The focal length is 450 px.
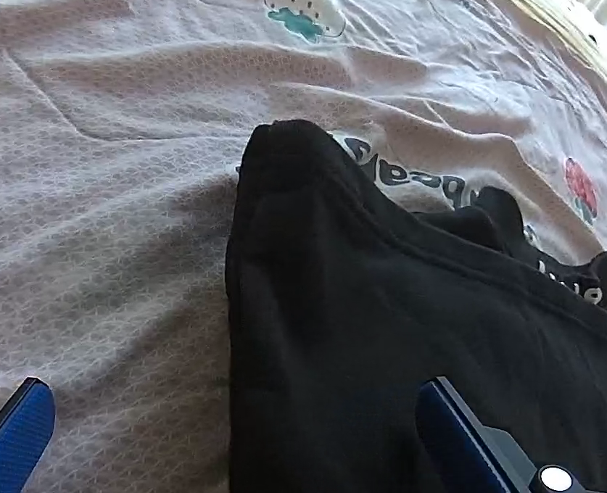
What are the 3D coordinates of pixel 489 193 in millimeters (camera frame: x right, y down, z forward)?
(102, -29, 229)

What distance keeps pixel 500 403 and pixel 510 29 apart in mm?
489

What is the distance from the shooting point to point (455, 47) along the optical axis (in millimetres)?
355

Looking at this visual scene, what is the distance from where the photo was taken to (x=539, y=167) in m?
0.32

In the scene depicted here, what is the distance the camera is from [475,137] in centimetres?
26.6

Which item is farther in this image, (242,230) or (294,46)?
(294,46)

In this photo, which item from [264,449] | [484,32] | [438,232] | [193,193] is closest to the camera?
[264,449]

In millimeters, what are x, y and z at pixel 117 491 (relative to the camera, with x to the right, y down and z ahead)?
(-49, 68, 102)

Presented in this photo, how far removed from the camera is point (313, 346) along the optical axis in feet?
0.43

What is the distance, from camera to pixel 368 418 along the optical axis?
125 millimetres

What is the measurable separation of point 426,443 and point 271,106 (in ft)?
0.52

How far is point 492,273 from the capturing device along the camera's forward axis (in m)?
0.20

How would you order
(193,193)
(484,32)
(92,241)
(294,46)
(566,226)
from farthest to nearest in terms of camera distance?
(484,32)
(566,226)
(294,46)
(193,193)
(92,241)

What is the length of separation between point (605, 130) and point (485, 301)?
1.575ft

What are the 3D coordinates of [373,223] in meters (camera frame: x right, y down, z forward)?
(0.025, -0.008, 0.160)

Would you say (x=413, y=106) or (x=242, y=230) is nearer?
(x=242, y=230)

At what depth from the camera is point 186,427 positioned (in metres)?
0.12

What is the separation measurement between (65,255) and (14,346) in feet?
0.11

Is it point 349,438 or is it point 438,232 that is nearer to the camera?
point 349,438

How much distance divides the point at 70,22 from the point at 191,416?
0.614 feet

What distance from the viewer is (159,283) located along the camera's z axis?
5.45 inches

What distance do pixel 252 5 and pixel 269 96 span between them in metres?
0.09

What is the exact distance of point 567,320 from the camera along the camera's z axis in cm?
21.8
